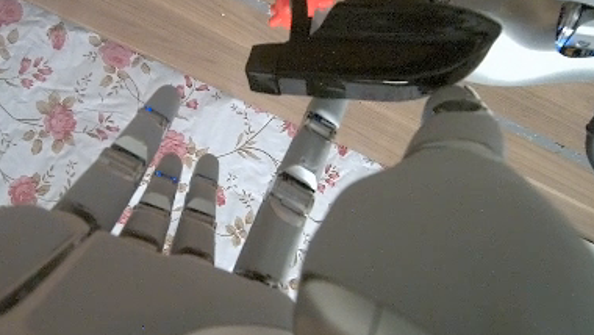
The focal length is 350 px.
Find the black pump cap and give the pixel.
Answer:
(377, 39)

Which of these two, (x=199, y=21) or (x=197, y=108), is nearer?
(x=199, y=21)

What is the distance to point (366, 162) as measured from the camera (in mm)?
770

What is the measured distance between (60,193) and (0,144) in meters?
0.128

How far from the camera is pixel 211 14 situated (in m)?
0.466

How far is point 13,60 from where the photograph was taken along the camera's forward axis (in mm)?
534

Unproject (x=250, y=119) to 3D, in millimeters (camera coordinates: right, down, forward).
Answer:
(-95, -87, 686)

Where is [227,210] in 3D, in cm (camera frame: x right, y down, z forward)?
(-13.5, 7.6, 65.0)

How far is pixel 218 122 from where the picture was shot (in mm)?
660

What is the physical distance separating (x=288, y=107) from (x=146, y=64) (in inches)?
11.05

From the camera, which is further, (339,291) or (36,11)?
(36,11)

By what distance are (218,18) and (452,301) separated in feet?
1.586

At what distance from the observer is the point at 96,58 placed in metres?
0.593

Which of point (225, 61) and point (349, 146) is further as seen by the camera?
point (349, 146)

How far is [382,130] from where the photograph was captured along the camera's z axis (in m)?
0.644

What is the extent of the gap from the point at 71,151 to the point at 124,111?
11.5cm

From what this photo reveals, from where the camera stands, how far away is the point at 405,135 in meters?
0.639

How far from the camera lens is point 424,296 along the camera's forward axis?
0.051m
